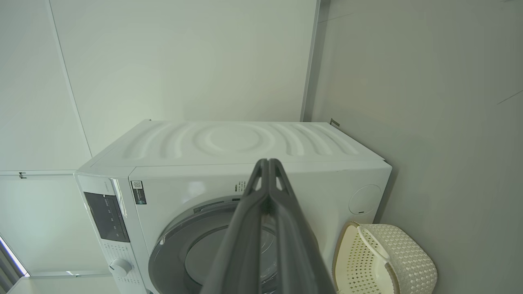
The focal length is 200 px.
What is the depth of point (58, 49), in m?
0.800
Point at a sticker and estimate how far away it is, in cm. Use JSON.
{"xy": [137, 186], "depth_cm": 44.8}
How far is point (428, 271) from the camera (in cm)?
40.7
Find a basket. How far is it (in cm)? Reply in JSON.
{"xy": [364, 277], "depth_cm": 57.3}
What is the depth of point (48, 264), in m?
1.175
